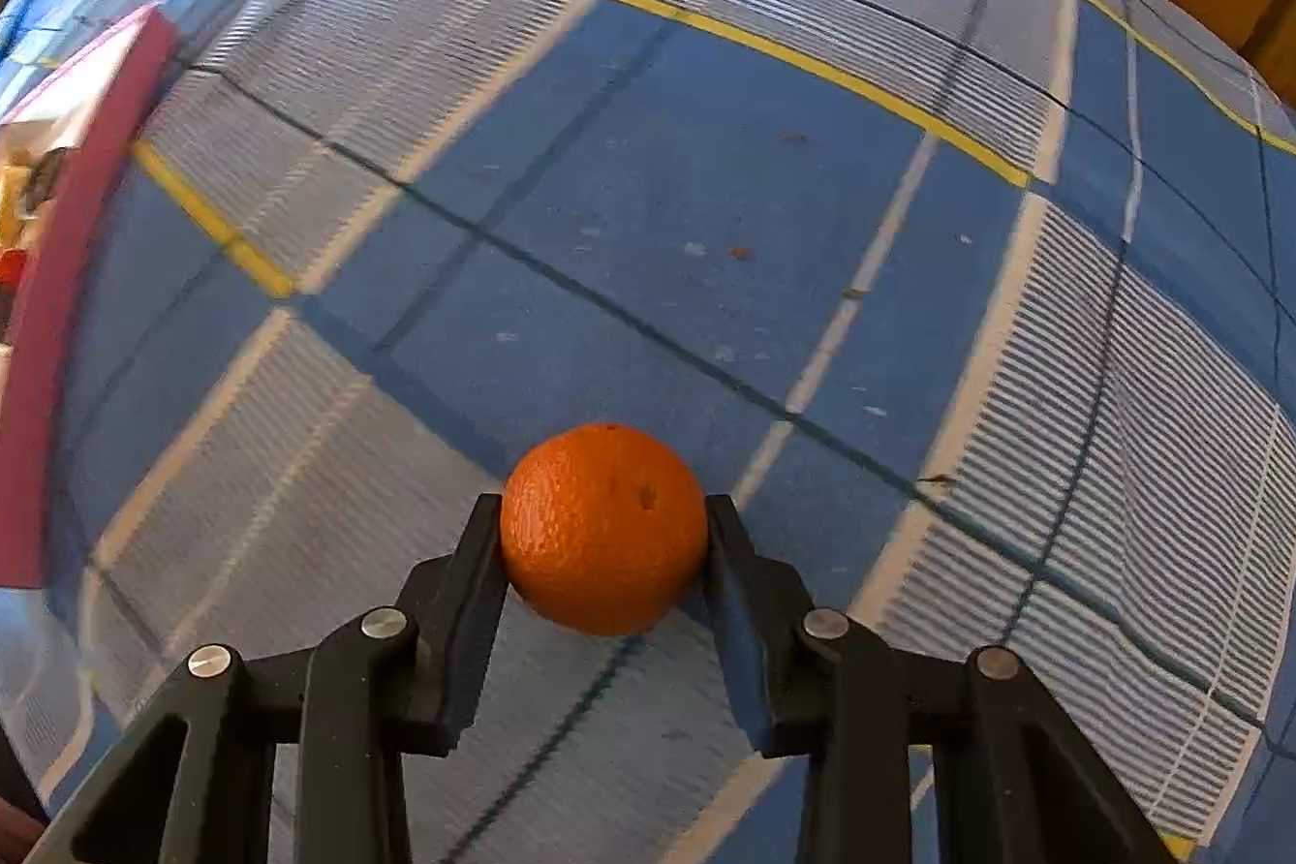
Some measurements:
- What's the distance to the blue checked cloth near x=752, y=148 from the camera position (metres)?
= 0.162
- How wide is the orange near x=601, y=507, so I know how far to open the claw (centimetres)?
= 3.7
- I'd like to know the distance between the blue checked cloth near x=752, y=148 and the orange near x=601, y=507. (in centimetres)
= 11.4
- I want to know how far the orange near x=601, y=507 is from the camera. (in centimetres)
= 9.9
